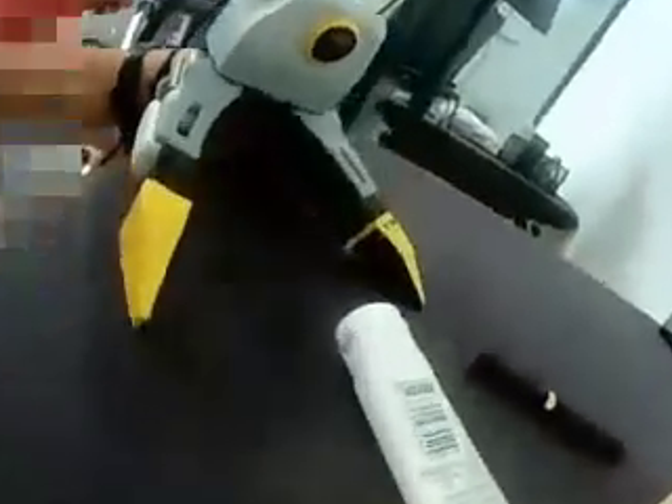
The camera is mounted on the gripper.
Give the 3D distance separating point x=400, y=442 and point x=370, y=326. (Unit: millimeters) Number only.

49

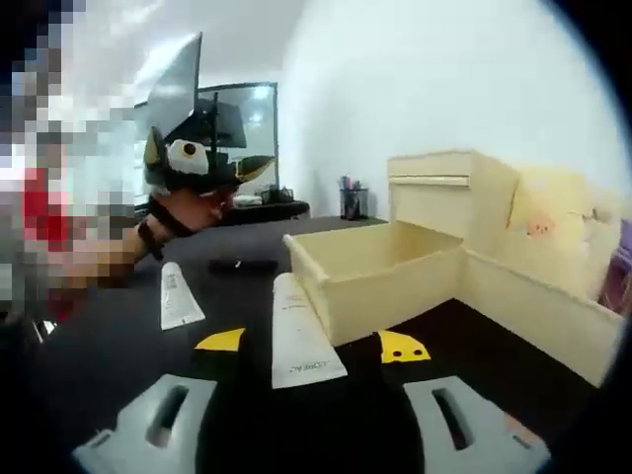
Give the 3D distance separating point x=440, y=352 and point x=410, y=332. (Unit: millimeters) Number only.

32

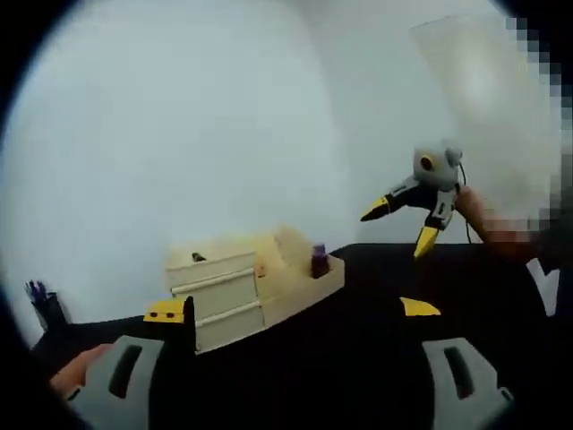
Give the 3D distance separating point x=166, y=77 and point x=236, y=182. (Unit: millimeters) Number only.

388

